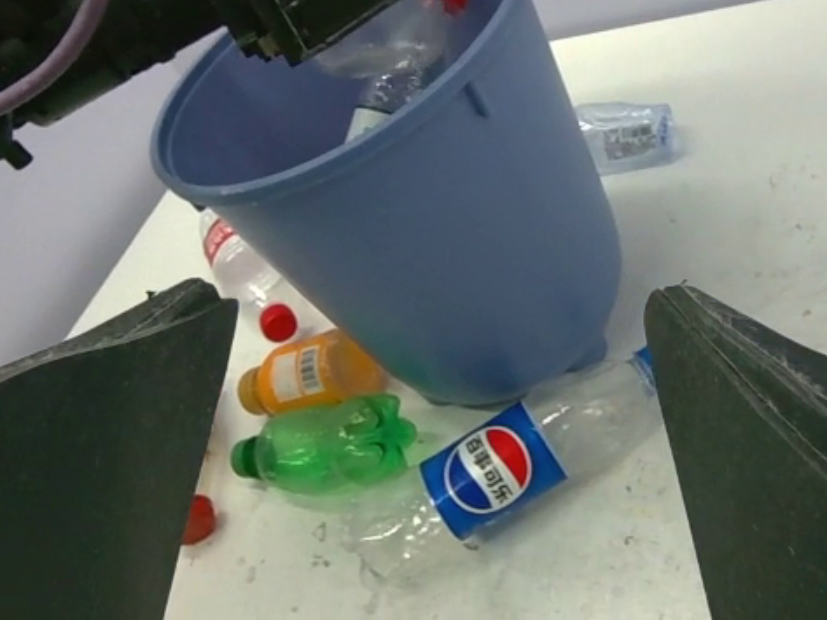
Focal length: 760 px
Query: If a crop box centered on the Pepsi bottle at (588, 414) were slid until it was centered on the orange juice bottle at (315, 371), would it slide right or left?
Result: left
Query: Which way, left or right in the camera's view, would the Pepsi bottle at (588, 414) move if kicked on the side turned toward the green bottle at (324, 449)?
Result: right
